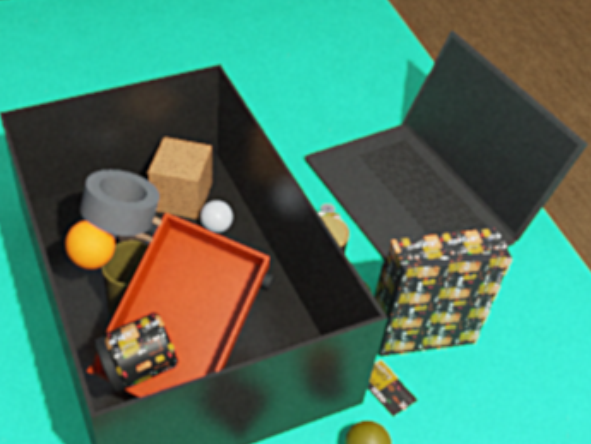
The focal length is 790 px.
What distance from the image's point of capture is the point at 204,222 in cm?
138.9

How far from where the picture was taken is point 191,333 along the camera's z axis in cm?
117.8

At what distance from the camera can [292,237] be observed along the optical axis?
1.291 m

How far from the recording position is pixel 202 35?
184.5cm

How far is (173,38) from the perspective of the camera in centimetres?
182.7

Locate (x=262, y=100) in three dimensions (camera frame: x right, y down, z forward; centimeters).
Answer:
(-7.1, -26.4, 169.5)

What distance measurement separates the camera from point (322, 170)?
154.3 cm

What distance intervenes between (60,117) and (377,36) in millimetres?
869

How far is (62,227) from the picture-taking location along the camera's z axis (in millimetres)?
1396

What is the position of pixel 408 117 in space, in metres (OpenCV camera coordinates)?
(0.231, -0.217, 1.643)

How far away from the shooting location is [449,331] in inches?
49.77

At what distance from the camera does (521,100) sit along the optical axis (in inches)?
56.00

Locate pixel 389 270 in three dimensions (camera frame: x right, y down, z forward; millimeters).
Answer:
(137, 70, 1177)

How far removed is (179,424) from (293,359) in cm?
17.0
